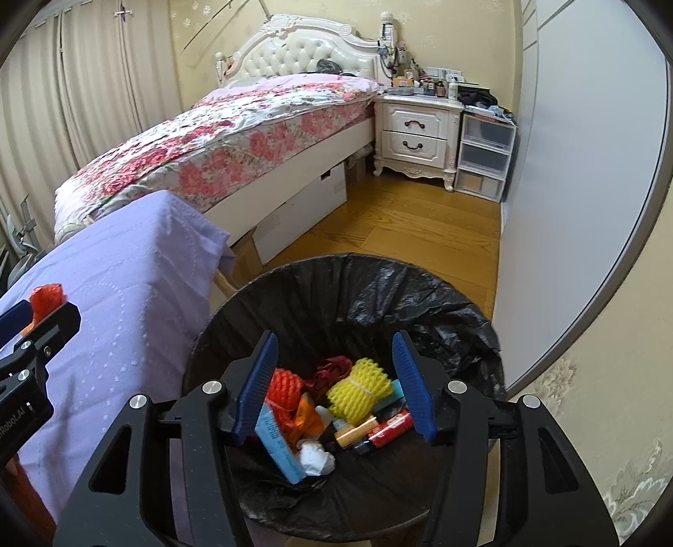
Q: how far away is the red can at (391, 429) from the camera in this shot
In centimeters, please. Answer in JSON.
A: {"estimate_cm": 22.5}
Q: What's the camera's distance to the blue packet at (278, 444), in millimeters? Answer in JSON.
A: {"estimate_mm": 201}
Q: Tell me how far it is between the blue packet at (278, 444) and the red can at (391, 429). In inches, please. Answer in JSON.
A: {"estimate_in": 4.3}
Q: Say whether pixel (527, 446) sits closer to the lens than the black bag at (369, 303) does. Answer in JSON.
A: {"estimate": true}
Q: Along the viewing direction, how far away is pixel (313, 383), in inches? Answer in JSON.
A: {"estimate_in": 10.7}
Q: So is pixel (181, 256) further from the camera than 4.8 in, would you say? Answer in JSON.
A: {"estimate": true}
